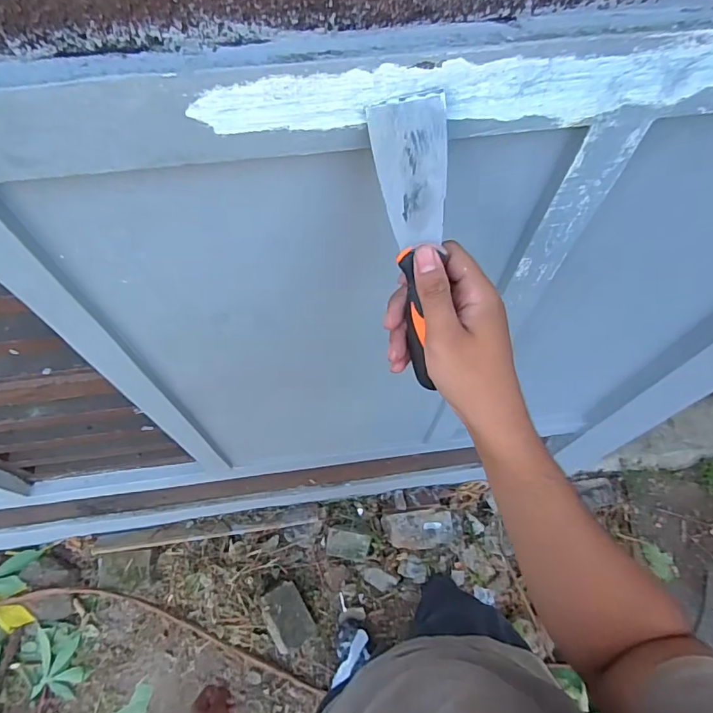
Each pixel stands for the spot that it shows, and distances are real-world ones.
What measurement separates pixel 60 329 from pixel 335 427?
0.63 meters

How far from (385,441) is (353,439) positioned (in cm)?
7.4

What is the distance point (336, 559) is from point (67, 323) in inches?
47.43

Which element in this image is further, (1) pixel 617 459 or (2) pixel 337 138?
(1) pixel 617 459

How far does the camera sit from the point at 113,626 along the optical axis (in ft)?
4.52

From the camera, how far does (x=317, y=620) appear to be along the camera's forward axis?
1406mm

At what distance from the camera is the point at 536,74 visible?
29.6 cm

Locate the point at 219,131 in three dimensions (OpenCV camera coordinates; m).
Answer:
(-0.089, -0.146, 0.297)

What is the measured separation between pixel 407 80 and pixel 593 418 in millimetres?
946

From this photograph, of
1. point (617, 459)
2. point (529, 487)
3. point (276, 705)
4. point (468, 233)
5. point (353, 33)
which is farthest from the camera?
point (617, 459)

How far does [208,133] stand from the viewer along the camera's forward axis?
0.30 m

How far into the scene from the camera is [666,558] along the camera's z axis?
1543mm

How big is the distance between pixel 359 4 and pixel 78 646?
5.618ft

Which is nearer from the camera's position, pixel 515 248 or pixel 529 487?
pixel 529 487

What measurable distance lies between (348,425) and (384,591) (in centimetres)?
72.5

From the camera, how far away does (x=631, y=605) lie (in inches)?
14.52

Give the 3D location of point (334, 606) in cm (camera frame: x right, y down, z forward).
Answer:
(-6.6, 75.0, 142.5)

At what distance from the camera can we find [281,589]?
1.36 m

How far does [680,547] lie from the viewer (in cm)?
159.6

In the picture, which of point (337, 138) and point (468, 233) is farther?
point (468, 233)

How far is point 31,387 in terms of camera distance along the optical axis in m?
0.65

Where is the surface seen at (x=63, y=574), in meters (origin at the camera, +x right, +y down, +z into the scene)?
(-0.883, 0.657, 1.410)

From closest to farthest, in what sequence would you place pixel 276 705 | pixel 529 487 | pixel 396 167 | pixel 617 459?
pixel 396 167, pixel 529 487, pixel 276 705, pixel 617 459
